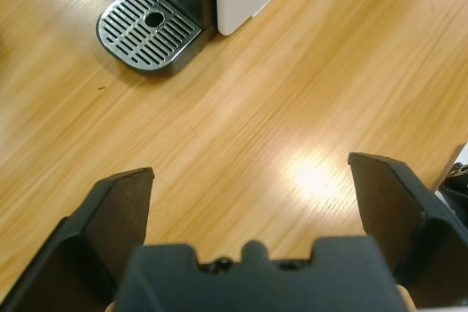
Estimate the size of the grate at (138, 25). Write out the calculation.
True span ≈ 8.4 cm
Edges: (110, 4), (177, 56)
Span in the image = √((177 - 110)² + (56 - 4)²) = 85 px
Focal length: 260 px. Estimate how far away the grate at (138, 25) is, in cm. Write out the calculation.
Depth = focal length × true span / span in the image = 260 × 8.4 / 85 = 25.7 cm
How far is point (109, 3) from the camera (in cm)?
28.0
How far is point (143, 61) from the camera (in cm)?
24.6
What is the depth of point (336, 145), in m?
0.281
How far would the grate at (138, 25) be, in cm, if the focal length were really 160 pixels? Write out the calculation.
Depth = focal length × true span / span in the image = 160 × 8.4 / 85 = 15.8 cm
